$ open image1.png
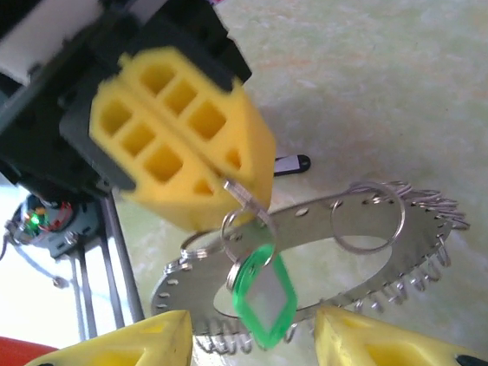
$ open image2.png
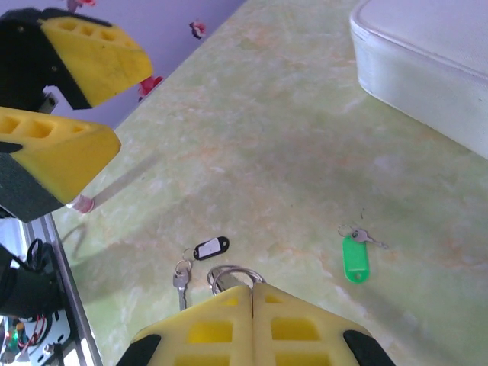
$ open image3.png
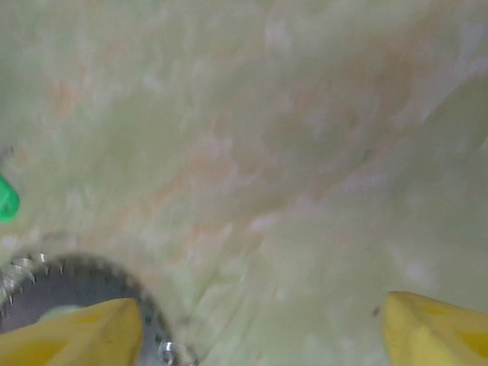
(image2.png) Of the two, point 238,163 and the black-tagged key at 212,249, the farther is point 238,163.
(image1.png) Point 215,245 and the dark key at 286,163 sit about two hundred forty-two millimetres from each other.
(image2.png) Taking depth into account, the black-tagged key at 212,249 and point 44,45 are two hundred sixty millimetres apart.
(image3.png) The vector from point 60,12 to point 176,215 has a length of one hundred seventy millimetres.
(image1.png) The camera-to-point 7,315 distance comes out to three hundred sixty-nine millimetres.
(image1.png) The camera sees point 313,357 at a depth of two hundred forty millimetres.
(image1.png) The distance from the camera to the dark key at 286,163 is three hundred forty-one millimetres.
